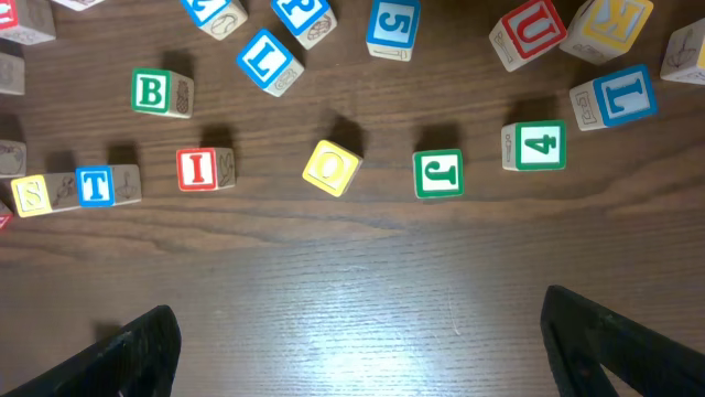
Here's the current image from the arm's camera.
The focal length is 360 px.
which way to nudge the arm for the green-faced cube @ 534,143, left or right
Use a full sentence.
In this image, the green-faced cube @ 534,143 sits on the gripper's right.
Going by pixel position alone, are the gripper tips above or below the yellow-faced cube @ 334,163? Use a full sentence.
The gripper tips appear below the yellow-faced cube @ 334,163 in the photo.
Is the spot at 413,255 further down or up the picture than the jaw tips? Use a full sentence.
The spot at 413,255 is further up in the picture.
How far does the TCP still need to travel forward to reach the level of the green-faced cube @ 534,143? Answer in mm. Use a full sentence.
To be level with the green-faced cube @ 534,143, the gripper must still advance 141 millimetres.
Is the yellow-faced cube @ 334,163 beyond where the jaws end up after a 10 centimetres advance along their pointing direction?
Yes.
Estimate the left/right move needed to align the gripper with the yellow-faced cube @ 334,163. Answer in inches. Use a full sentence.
Seen from the wrist camera, the yellow-faced cube @ 334,163 is offset from the fingertips by 0.4 inches to the left.
